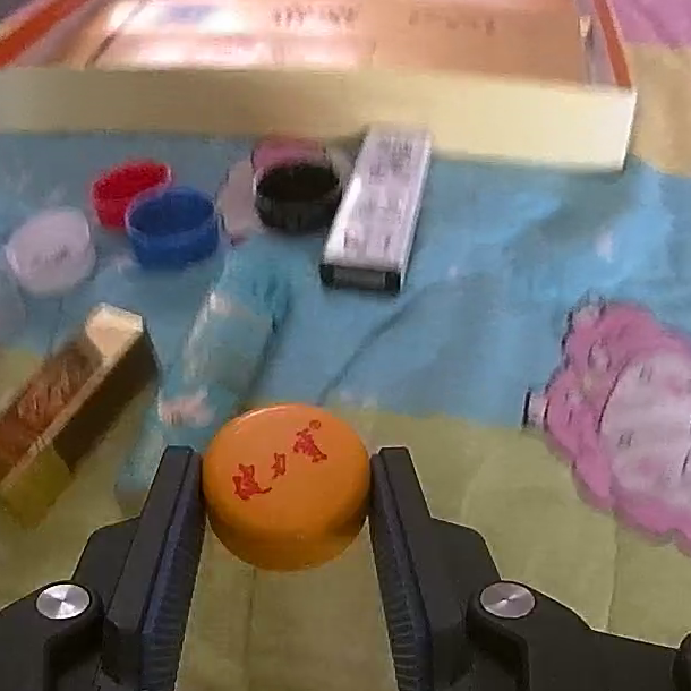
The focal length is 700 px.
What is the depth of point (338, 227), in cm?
21.6
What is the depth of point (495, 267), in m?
0.209
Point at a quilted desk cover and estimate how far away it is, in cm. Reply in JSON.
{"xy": [532, 282], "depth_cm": 20.3}
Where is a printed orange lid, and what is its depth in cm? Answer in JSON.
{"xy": [286, 497], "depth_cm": 11.1}
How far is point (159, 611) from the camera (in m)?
0.078
